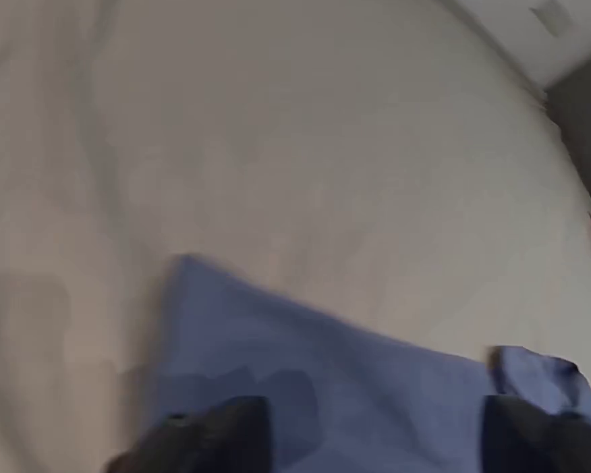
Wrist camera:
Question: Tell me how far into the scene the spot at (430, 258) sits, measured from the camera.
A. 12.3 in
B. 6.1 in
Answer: A.

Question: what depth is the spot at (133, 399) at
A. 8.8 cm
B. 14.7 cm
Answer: B.

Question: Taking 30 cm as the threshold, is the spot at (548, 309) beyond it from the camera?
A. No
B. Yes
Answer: B.

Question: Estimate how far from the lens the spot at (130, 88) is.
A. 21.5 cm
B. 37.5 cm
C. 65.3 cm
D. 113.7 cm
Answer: A.

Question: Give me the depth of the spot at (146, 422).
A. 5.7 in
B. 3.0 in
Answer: A.

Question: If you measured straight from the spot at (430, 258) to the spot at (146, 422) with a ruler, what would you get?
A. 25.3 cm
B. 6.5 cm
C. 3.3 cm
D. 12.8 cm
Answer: A.

